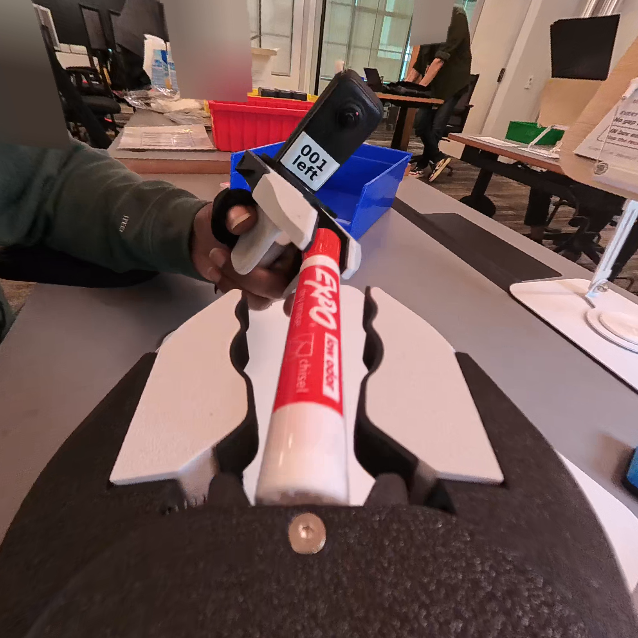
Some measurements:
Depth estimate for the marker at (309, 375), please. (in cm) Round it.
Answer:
Estimated at 8 centimeters.
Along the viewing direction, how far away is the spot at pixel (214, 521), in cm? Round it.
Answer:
Approximately 5 centimeters.
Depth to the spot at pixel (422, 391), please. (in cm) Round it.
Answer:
Roughly 8 centimeters.
